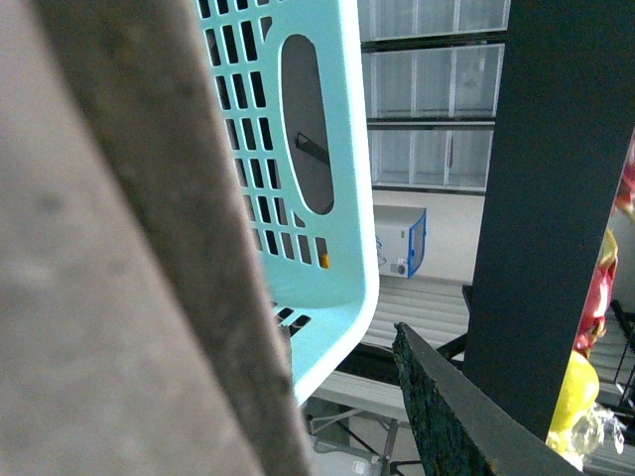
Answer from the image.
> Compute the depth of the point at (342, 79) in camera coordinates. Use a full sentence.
The scene depth at the point at (342, 79) is 20.7cm.
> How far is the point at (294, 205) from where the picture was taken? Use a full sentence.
The picture puts the point at (294, 205) at a depth of 26.5cm.
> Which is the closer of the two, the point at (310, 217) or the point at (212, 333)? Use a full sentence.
For the point at (310, 217) versus the point at (212, 333), closer to the camera is the point at (212, 333).
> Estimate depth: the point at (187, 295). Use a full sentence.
The estimated depth of the point at (187, 295) from the camera is 6.7cm.
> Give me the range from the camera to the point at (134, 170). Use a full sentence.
In this image, the depth of the point at (134, 170) is roughly 6.1cm.
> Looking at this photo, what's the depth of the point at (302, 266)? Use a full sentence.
Looking through the camera, the point at (302, 266) is about 28.5cm away.
